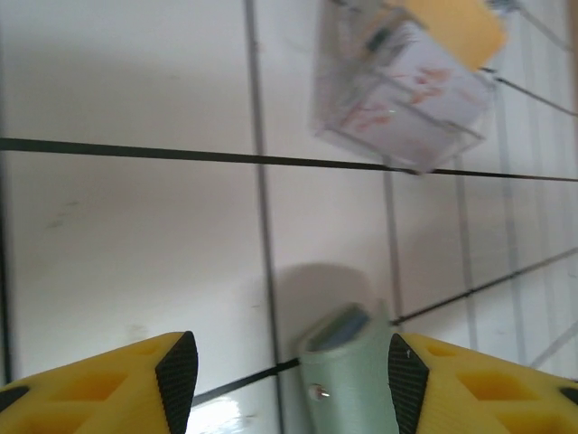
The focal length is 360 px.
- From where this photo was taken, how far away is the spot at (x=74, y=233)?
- The spot at (x=74, y=233) is at a depth of 4.8 inches.
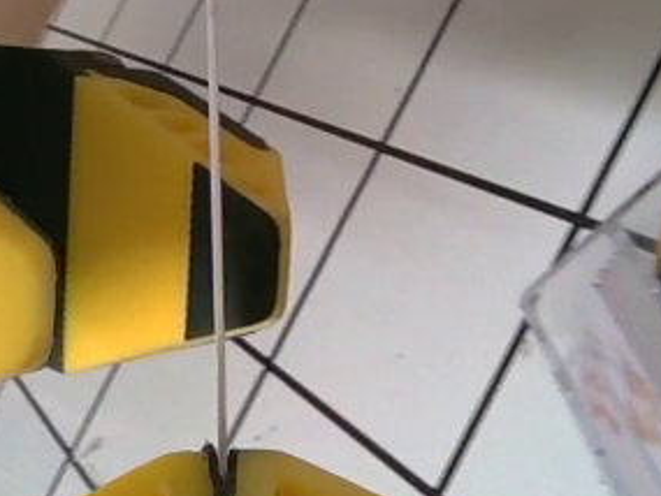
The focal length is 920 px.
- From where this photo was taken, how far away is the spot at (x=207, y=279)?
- The spot at (x=207, y=279) is at a depth of 5.8 inches.
